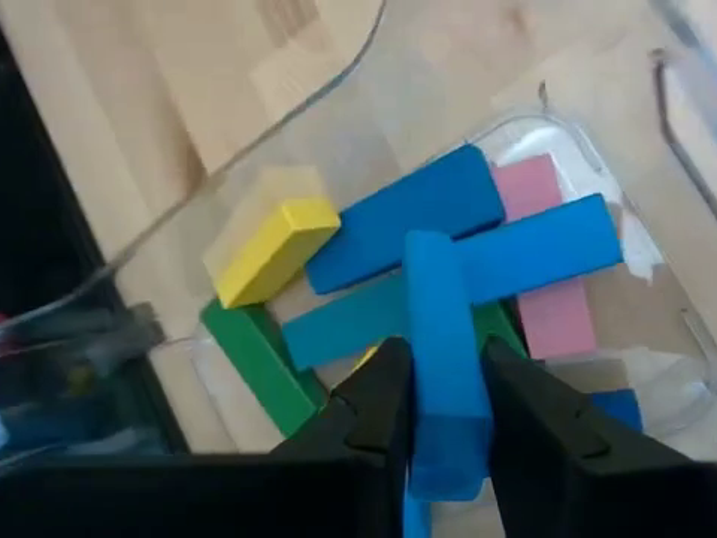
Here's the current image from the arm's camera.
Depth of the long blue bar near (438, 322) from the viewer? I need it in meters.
0.105 meters

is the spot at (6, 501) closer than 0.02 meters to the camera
No

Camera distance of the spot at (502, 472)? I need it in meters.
0.083 meters

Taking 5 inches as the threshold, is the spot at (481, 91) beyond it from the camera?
Yes

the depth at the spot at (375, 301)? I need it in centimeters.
20.4 centimeters

